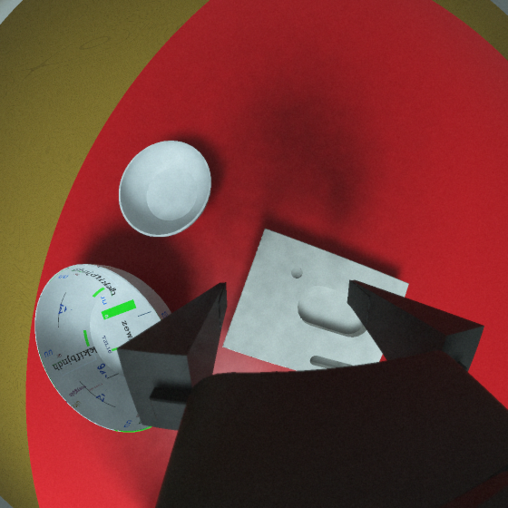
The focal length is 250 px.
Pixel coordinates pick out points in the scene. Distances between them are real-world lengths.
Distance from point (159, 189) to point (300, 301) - 16.6 cm
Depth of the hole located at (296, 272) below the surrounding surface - 0.3 cm
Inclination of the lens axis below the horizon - 89°
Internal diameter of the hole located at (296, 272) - 0.9 cm
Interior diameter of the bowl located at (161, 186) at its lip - 8.2 cm
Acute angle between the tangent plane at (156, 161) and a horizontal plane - 49°
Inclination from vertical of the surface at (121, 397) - 29°
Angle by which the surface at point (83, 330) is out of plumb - 42°
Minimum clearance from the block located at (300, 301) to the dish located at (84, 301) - 3.3 cm
